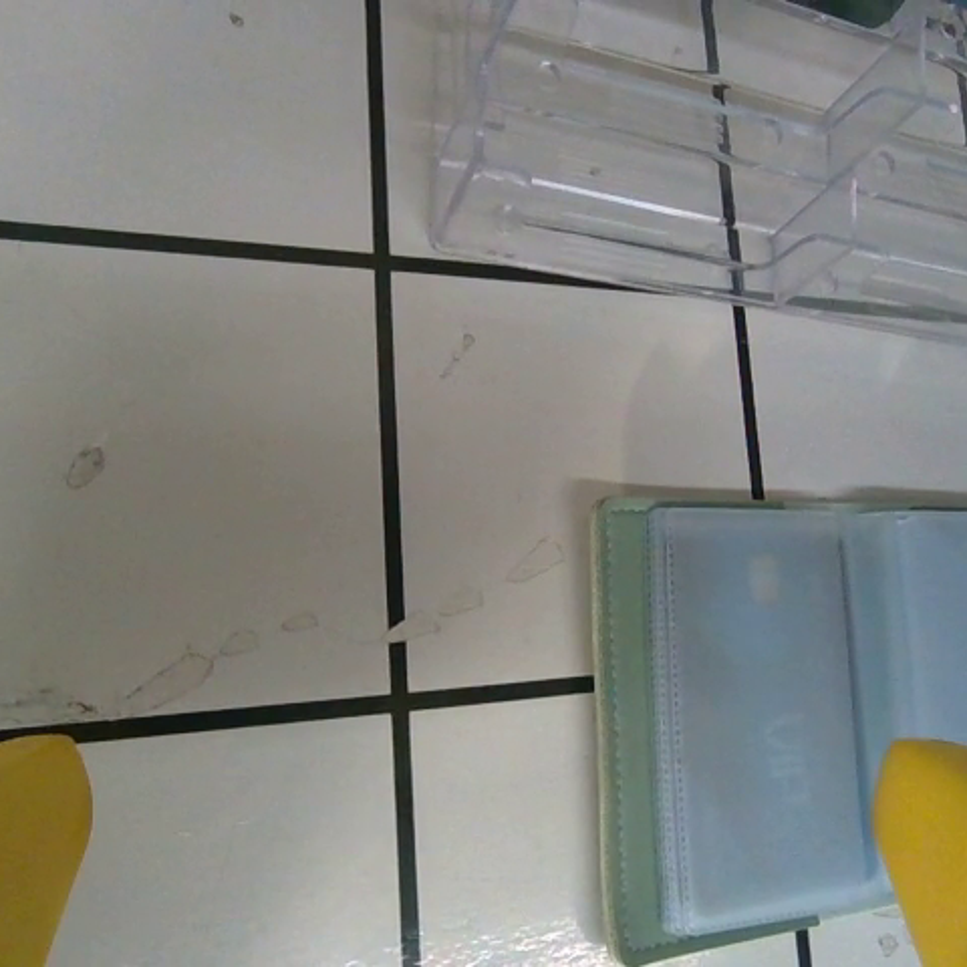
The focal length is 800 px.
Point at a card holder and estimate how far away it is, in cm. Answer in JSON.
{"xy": [837, 706], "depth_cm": 19.8}
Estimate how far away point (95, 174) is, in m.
0.17
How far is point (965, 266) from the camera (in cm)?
24.9
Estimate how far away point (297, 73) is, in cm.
18.5
